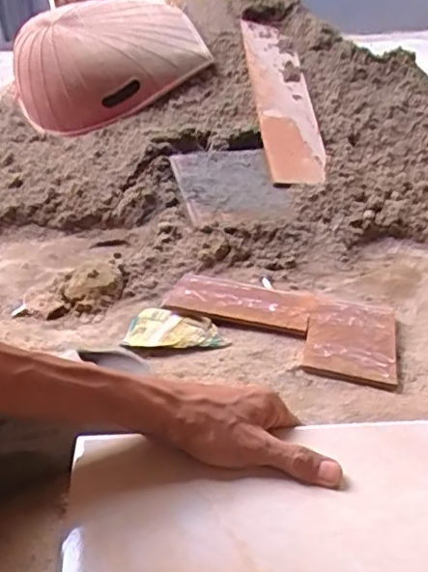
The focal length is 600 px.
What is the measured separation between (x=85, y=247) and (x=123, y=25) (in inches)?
19.21

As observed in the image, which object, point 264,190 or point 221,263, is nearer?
point 221,263

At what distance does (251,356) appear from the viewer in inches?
29.00

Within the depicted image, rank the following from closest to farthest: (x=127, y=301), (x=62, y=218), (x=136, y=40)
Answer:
1. (x=127, y=301)
2. (x=62, y=218)
3. (x=136, y=40)

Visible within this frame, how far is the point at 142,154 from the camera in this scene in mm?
1086

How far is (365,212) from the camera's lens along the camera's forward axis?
1.03 meters

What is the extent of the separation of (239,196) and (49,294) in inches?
13.92

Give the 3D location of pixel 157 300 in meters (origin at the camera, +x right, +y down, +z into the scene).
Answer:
(-0.079, 0.020, 0.851)

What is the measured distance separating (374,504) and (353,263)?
57.0cm

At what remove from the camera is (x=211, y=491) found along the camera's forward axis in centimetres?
44.7

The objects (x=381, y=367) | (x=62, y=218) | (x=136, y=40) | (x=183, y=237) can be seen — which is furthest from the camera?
(x=136, y=40)

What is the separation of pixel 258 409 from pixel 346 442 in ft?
0.26

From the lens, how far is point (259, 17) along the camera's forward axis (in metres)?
1.30

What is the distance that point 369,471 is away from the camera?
1.497 ft

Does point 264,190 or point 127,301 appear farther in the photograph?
point 264,190

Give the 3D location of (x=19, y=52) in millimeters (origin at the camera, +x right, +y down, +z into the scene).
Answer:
(-404, -485, 1268)

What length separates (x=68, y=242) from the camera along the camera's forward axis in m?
1.04

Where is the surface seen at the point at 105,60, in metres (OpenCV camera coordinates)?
(-0.210, -0.437, 1.178)

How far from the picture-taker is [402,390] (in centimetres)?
69.5

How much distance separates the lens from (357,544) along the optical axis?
40.6 centimetres

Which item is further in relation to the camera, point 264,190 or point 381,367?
point 264,190

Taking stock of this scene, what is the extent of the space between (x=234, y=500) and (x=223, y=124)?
83.9cm

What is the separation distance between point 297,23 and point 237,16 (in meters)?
0.13
